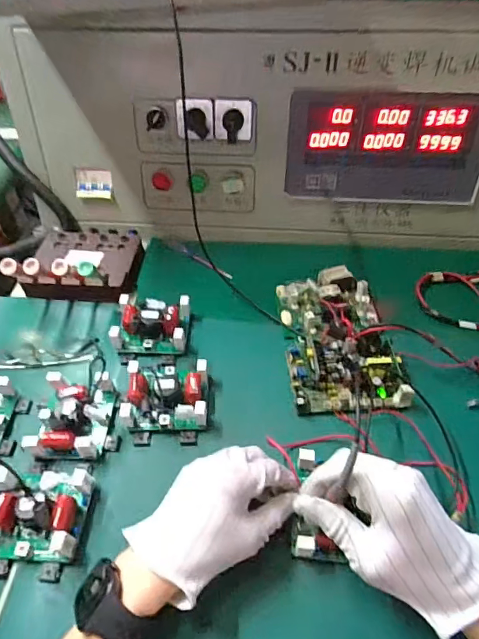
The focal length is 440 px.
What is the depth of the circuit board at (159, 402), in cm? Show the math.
Edge pixels: (119, 407), (209, 407)
True size ≈ 9.5 cm
Size in the image = 209 - 119 = 90 px
Depth = focal length × true size / size in the image = 440 × 9.5 / 90 = 46.4 cm
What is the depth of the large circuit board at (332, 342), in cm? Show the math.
Edge pixels: (327, 268), (353, 411)
True size ≈ 17.1 cm
Size in the image = √((353 - 327)² + (411 - 268)²) = 145 px
Depth = focal length × true size / size in the image = 440 × 17.1 / 145 = 51.9 cm
